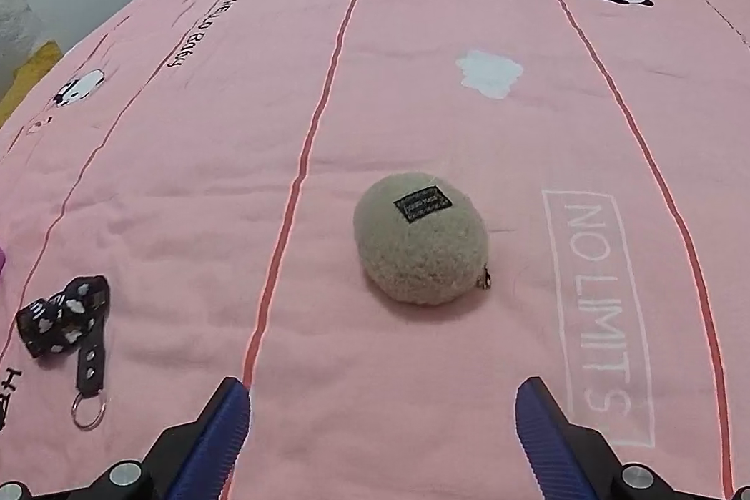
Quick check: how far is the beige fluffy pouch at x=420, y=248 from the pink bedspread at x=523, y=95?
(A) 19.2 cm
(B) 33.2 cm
A
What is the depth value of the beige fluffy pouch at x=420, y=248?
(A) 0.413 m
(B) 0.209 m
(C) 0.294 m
B
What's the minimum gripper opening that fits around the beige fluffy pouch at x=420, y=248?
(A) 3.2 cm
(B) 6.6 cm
B
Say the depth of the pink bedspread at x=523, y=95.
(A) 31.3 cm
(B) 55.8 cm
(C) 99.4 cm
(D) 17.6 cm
A
